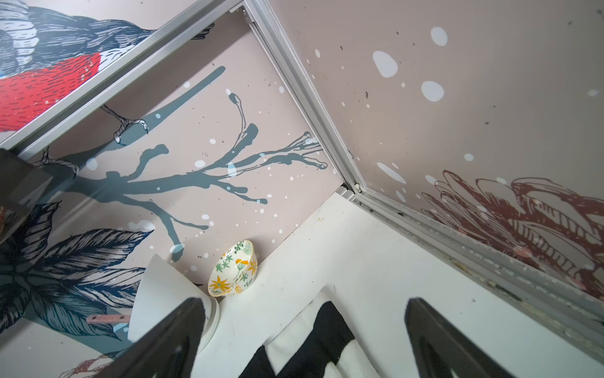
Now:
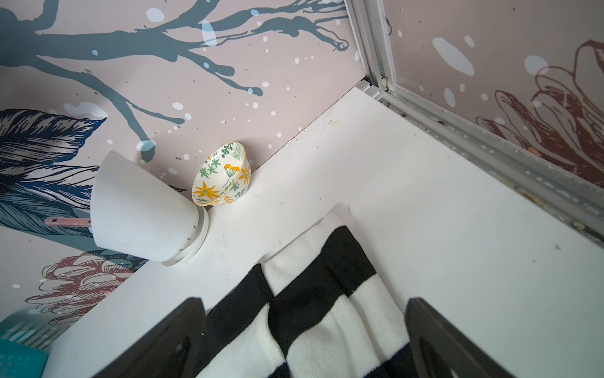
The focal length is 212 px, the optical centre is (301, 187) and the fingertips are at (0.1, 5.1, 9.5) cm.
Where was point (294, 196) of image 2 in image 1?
[292, 281]
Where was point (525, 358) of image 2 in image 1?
out of view
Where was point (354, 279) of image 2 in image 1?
[338, 346]
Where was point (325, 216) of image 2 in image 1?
[316, 296]
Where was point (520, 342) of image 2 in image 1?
out of view
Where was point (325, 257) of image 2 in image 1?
[316, 332]
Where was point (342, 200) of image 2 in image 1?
[329, 281]
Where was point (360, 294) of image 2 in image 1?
[343, 358]
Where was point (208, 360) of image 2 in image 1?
out of view
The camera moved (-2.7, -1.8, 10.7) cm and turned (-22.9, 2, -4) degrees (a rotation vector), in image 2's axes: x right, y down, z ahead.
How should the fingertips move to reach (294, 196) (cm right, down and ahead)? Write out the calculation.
Same point in image 1: (292, 281)
Lens distortion: small, but non-square pixels can throw off triangulation
Depth by eye ≈ 33.7 cm
Right of the camera = (x - centre x) × depth / focal length = (294 - 301) × 33.7 / 212 = -1.1 cm
Down from the camera = (y - centre y) × depth / focal length = (196 - 187) × 33.7 / 212 = 1.4 cm
From the fingertips = (right, down, depth) - fingertips = (-1.1, 1.4, 33.7) - (0.1, 5.1, 9.5) = (-1.2, -3.7, 24.2) cm
Between the fingers? no
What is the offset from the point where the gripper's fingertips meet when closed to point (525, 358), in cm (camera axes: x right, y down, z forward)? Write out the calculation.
Same point in image 1: out of view, so can't triangulate
Depth by eye ≈ 15.7 cm
Right of the camera ≈ 16.7 cm
Down from the camera ≈ 11.9 cm
From the fingertips = (right, down, depth) - fingertips = (16.7, 11.9, 15.7) - (0.1, 5.1, 9.5) = (16.6, 6.8, 6.2) cm
Between the fingers? no
